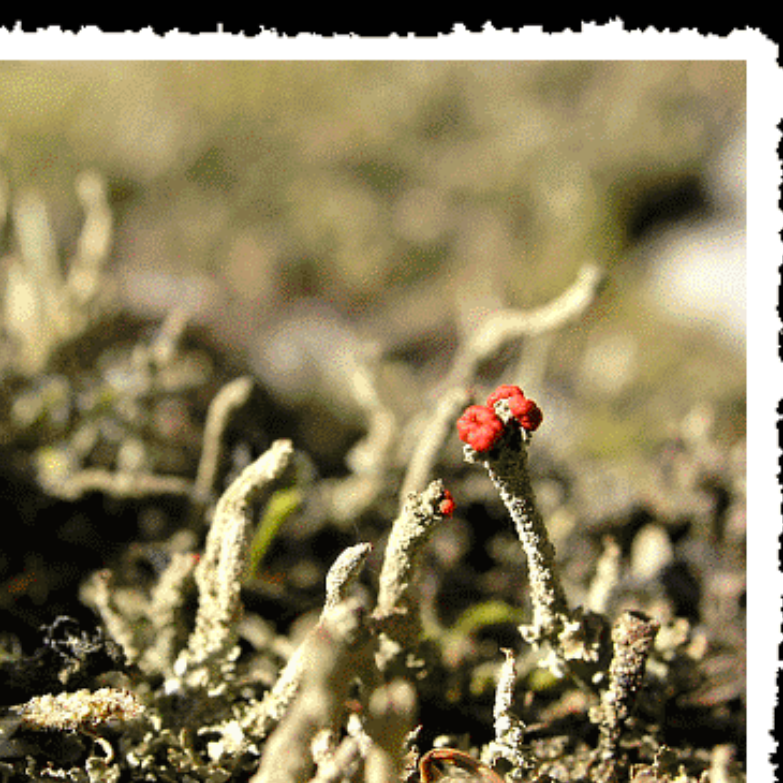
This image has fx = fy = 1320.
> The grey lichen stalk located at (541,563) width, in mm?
2
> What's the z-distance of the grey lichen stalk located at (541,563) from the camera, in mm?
97
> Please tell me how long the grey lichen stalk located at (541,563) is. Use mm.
22
